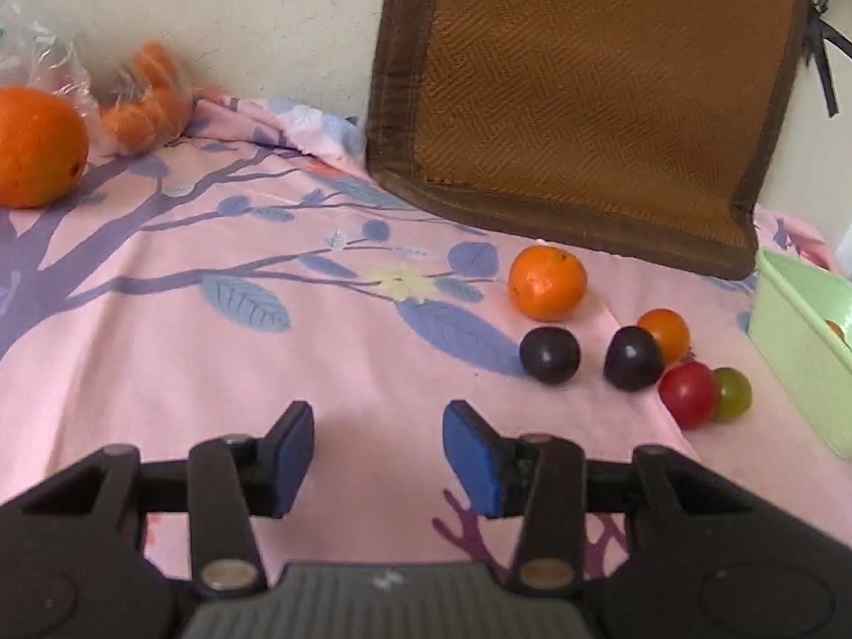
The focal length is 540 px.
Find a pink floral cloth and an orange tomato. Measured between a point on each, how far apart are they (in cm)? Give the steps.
Pink floral cloth: pixel (223, 276), depth ≈ 22.2 cm
Orange tomato: pixel (547, 279), depth ≈ 24.2 cm
Gap in the image plane ≈ 14.4 cm
Depth gap = 24.2 − 22.2 = 2.0 cm
Straight-line distance = √(gap in the image plane² + depth gap²) = √(14.4² + 2.0²) = 14.5 cm
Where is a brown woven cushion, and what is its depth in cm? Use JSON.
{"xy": [595, 9], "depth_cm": 34.1}
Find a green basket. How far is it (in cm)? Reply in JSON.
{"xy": [840, 399], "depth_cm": 21.5}
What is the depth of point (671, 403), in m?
0.205
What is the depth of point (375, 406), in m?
0.184
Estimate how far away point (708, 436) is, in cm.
20.9
